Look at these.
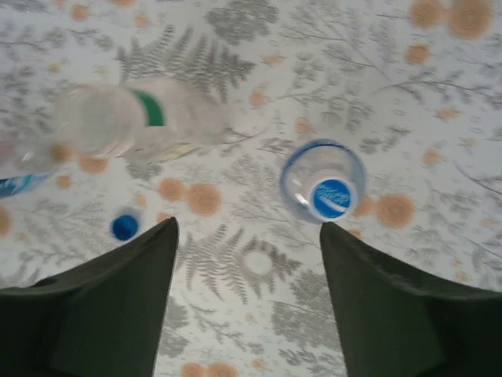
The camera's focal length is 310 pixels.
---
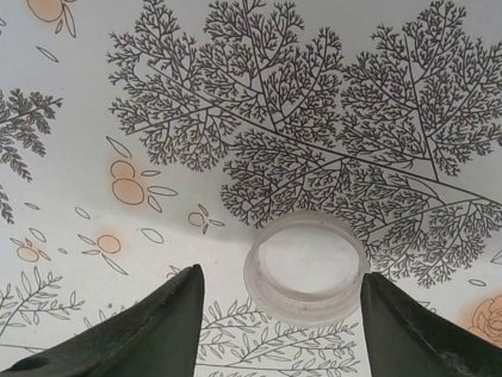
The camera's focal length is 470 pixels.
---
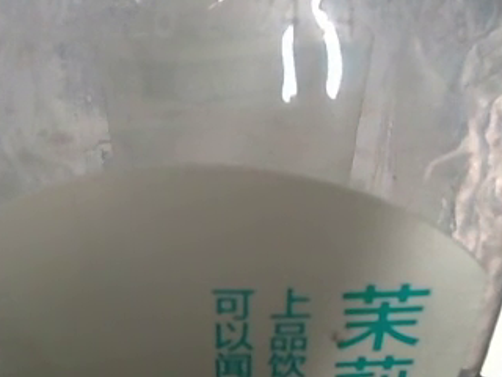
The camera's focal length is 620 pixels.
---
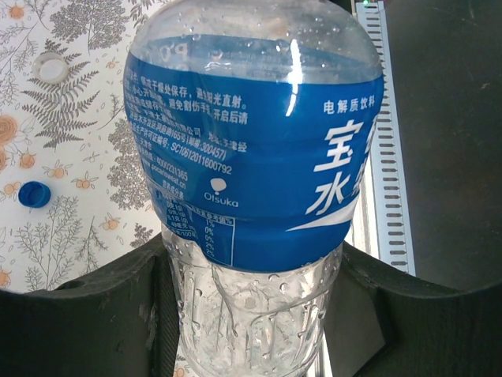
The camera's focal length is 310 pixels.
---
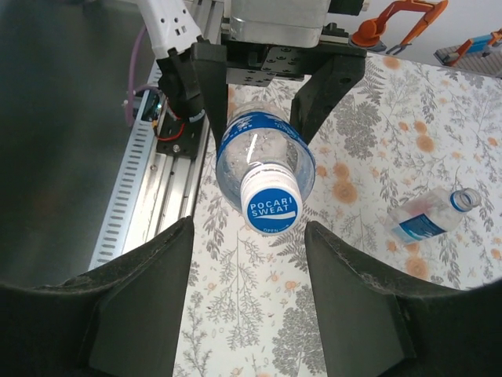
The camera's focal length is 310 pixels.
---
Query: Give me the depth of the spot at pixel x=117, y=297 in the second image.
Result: 184 millimetres
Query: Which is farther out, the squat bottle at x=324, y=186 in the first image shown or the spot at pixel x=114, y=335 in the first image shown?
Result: the squat bottle at x=324, y=186 in the first image shown
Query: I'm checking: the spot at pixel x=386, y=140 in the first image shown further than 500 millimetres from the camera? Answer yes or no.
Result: no
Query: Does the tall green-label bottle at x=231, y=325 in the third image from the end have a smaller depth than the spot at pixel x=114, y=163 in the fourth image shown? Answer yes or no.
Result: yes
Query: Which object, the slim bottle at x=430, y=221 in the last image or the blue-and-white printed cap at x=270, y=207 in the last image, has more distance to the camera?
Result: the slim bottle
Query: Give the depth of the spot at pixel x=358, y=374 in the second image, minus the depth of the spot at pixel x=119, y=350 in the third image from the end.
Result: 136 millimetres
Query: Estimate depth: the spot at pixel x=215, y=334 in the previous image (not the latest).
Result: 101 millimetres
